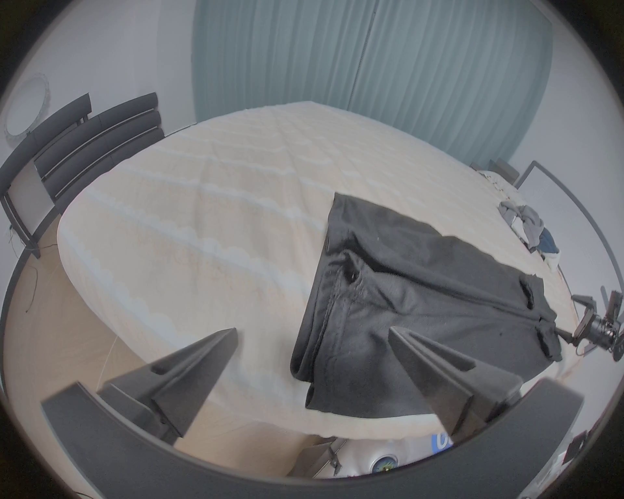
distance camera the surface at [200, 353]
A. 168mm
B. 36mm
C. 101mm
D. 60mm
D
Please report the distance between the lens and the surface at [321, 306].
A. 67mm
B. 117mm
B
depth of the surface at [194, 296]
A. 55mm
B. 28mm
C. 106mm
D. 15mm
C
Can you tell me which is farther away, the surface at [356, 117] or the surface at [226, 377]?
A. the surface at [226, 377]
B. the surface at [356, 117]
B
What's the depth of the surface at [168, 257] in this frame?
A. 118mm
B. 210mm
A
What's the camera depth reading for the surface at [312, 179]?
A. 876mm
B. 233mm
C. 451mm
B
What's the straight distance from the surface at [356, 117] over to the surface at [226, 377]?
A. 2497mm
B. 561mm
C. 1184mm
C
